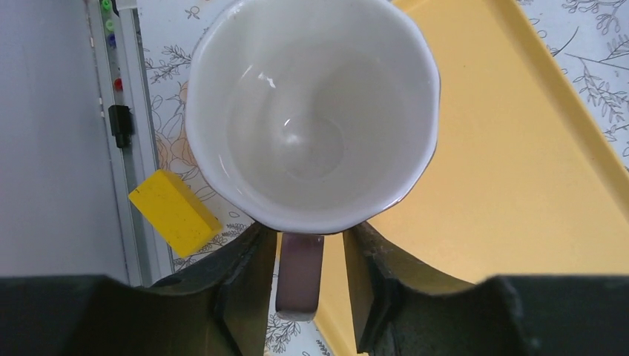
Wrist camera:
**Question:** The white cup near column 311, row 111 — depth? Use inches.
**Answer:** 5.4

**Question:** Report the point-to-point distance between the white cup near column 311, row 111 and the spot at column 101, row 239. Use inches.
**Answer:** 7.1

**Question:** Distance of the spot at column 283, row 337 from camera < 4.5 inches?
**Answer:** no

**Question:** Depth of the spot at column 173, row 230 from the viewer? Use inches.
**Answer:** 7.3

**Question:** Seen from the camera, which is farther off, the spot at column 386, row 222 or the spot at column 296, row 136?
**Answer:** spot at column 386, row 222

**Question:** Quick one: depth of the spot at column 101, row 239? Use inches.
**Answer:** 8.6

